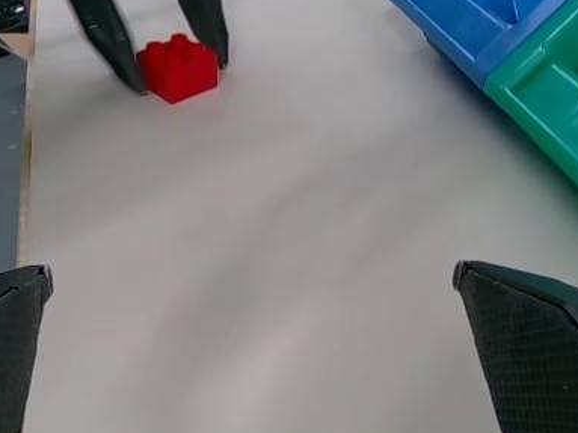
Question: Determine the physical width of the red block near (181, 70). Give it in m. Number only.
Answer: 0.039

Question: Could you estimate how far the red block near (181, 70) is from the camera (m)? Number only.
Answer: 0.305

